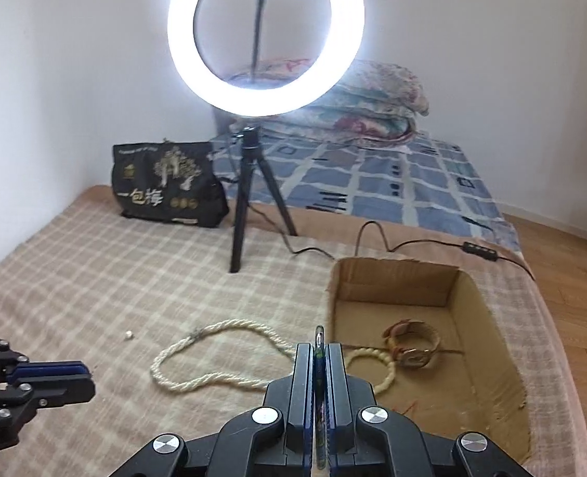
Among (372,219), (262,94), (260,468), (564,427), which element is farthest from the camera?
(372,219)

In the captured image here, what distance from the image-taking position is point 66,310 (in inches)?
14.03

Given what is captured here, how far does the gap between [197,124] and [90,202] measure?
57.3cm

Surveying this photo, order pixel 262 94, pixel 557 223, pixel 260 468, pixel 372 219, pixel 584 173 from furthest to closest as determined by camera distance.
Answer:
pixel 557 223 → pixel 584 173 → pixel 372 219 → pixel 262 94 → pixel 260 468

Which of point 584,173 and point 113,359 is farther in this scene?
point 584,173

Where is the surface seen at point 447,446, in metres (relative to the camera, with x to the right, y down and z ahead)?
(0.038, 0.051, 0.061)

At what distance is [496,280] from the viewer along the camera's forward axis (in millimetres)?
428

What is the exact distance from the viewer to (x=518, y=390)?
0.205 metres

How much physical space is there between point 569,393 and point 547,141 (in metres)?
1.499

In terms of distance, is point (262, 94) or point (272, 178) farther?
point (272, 178)

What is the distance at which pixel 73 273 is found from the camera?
1.392 ft

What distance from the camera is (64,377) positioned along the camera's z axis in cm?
14.3

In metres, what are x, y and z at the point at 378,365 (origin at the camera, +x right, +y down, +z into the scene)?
(0.086, 0.130, 0.302)

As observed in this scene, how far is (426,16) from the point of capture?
1.135 m

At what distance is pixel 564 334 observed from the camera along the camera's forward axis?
2.356 ft

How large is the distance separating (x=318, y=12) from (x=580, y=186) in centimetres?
162.1

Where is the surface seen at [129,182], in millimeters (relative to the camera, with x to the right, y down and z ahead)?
(-312, -112, 549)

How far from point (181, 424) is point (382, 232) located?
1.436 ft

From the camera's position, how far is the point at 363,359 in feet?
1.017

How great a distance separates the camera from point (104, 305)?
1.217 feet

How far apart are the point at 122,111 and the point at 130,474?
0.885 meters

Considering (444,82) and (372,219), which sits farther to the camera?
(444,82)

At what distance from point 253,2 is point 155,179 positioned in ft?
3.759
